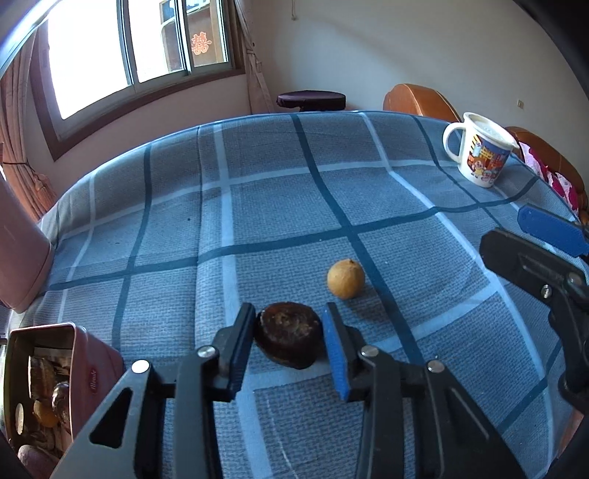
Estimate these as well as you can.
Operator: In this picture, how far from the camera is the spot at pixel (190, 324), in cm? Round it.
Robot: 14 cm
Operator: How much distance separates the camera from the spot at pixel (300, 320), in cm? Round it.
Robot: 11 cm
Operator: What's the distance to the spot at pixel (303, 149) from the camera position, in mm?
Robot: 259 mm
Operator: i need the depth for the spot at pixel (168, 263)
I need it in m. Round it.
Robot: 0.18 m
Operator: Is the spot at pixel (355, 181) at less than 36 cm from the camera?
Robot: Yes
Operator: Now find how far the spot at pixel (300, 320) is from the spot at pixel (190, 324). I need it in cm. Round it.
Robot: 8 cm
